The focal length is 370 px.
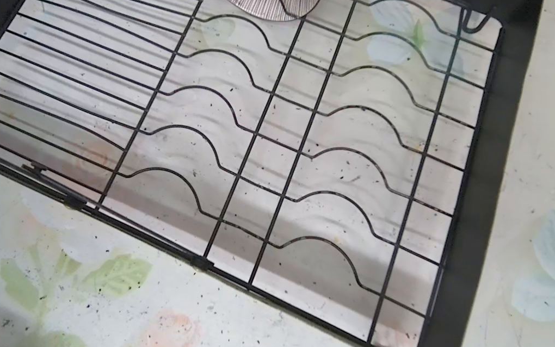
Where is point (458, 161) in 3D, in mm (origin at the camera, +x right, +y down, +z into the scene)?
(148, -9, 308)

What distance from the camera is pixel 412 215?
29.6 cm

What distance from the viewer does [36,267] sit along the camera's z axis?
11.02 inches

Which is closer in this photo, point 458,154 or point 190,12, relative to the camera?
point 458,154

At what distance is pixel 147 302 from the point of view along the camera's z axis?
27.6cm

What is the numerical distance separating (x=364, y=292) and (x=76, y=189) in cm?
24.3

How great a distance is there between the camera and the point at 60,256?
0.283 m

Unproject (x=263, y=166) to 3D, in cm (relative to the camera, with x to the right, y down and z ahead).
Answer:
(-1.2, -0.5, 29.7)

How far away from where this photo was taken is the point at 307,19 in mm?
312

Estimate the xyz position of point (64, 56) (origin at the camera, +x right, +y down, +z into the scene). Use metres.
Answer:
(-0.194, -0.099, 0.322)

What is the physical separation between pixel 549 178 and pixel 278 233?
0.228 m

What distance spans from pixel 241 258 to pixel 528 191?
0.784 feet

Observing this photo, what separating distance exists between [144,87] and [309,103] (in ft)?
0.471

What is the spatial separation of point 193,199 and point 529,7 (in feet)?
0.958

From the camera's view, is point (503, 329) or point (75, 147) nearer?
point (503, 329)

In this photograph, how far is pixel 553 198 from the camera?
30.8 cm

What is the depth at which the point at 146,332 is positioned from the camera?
271 mm

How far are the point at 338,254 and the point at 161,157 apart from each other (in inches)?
6.32

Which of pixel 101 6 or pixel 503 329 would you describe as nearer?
pixel 503 329

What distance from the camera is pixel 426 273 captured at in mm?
286

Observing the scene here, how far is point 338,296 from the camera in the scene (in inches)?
11.04
